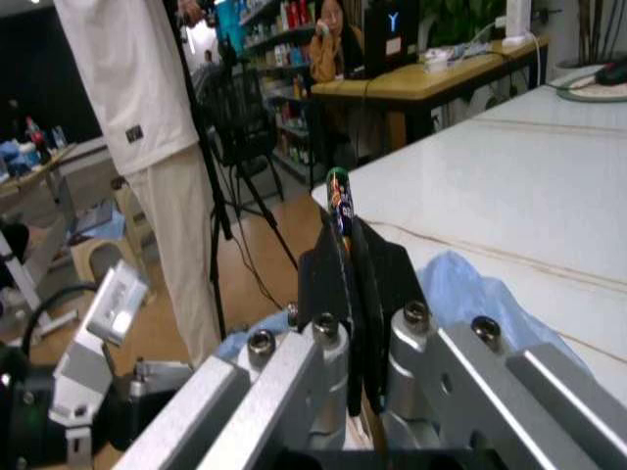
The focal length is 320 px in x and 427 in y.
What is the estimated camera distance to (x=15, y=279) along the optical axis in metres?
1.919

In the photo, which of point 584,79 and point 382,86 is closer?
point 584,79

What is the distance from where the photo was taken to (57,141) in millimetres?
2556

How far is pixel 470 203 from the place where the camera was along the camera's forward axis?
44.7cm

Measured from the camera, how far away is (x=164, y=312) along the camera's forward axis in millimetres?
2003

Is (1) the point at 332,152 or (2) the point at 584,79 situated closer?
(2) the point at 584,79

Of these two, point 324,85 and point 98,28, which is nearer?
point 98,28

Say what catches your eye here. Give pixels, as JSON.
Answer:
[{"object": "thin wrapper", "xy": [340, 200]}]

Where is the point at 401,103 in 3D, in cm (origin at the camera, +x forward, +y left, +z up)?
(129.7, -36.8, 40.5)

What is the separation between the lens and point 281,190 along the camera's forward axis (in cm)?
294.8

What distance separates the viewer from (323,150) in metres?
2.094

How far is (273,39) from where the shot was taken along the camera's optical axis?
2.984 metres

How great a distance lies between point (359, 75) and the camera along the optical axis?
5.680 ft

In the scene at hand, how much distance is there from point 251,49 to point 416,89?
2799 millimetres

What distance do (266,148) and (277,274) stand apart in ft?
4.189

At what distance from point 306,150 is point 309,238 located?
880 mm

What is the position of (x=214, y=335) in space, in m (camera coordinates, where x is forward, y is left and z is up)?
(1.199, 0.368, -0.284)

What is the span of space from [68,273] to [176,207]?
233.2cm
